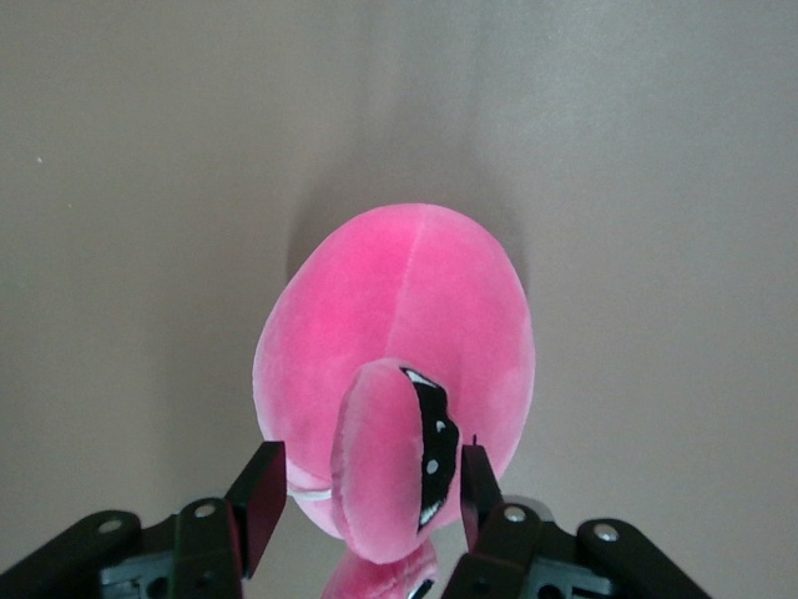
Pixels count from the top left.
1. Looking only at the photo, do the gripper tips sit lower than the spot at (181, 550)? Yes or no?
No.
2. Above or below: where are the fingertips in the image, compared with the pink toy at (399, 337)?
Below.
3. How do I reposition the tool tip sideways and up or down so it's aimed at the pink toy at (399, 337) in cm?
Right: 0.9cm; up: 4.6cm.
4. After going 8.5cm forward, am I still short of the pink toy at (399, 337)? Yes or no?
No.
